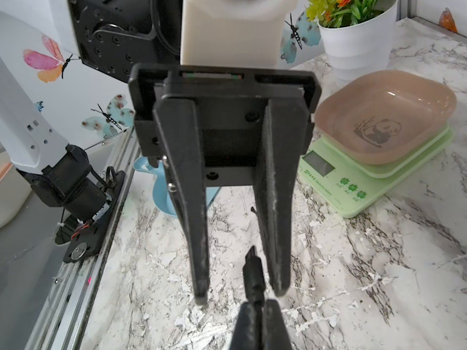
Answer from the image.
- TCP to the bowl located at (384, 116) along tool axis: 294 mm.
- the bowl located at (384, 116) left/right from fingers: 181 mm to the right.
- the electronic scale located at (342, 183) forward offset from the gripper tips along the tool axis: 232 mm.
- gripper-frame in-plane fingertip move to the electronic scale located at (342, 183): 114 mm to the right, 77 mm down.
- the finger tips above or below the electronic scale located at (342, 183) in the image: Below.
